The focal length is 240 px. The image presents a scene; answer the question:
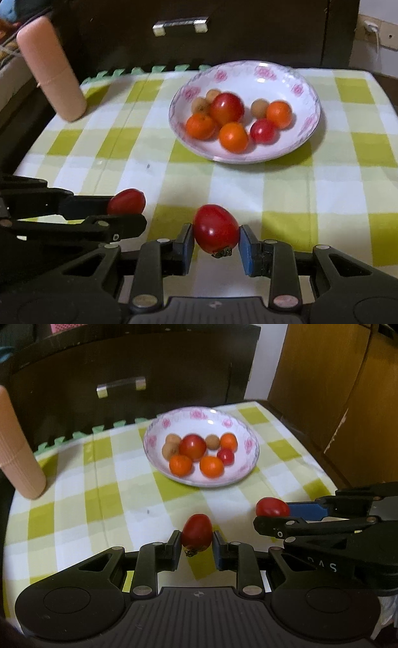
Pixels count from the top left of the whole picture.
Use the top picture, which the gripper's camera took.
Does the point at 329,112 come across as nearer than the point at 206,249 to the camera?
No

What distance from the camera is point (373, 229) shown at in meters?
0.18

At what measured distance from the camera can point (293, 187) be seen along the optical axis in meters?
0.24

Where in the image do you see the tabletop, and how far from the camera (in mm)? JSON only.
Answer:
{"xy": [384, 144], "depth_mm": 237}

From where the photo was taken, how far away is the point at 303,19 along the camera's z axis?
0.29 metres

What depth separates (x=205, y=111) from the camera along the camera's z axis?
290mm

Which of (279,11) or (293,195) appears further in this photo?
(279,11)

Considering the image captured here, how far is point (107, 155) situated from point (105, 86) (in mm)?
188

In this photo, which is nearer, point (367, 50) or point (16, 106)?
point (16, 106)

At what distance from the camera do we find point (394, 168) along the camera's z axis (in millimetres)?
215

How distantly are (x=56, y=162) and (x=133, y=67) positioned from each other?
0.785 feet

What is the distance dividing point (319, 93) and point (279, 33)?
0.11 m

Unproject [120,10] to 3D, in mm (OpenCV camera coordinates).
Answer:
(-143, -269, 349)

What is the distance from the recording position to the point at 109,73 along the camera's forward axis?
0.47 m

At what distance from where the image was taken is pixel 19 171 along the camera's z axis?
13.06 inches

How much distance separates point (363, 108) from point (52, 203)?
379 mm

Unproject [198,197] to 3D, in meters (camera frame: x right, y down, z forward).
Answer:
(-0.001, 0.038, 0.253)

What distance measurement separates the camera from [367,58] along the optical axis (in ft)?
2.01
